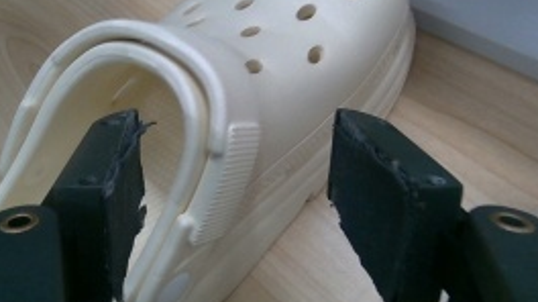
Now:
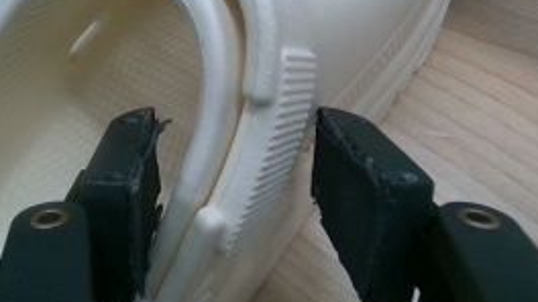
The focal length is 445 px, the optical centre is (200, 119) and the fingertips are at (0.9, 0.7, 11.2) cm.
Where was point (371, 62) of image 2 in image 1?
[320, 126]
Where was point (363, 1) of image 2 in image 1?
[309, 86]
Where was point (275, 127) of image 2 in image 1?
[224, 169]
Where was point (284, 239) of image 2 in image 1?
[256, 251]
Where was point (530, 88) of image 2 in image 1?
[462, 149]
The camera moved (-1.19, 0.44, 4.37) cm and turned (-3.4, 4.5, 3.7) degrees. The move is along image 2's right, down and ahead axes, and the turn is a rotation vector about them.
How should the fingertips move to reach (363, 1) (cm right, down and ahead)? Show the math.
Match in image 1: (309, 86)
Lens distortion: small
Corrected for the turn = (309, 86) rotated by (3.4, -4.5, -3.7) degrees = (270, 54)
Shift in x = 270 - 363 = -93 px
Pixels from centre = 270 - 200 = 70 px
Depth = (focal length * move right - pixels from centre * move ahead) / shift = (445 * (-1.19) - 70 * 4.37) / (-93) = (-529.55 - 305.9) / (-93) = -835.45 / (-93) = 9.0 cm
Right of the camera = (x - centre x) * depth / focal length = (363 - 200) * 9.0 / 445 = 3.3 cm
Down from the camera = (y - centre y) * depth / focal length = (1 - 119) * 9.0 / 445 = -2.4 cm
Offset = (right, down, depth) - fingertips = (3.3, -2.4, 9.0) - (0.9, 0.7, 11.2) = (2.4, -3.1, -2.2) cm
Would the fingertips close on that exact spot? no
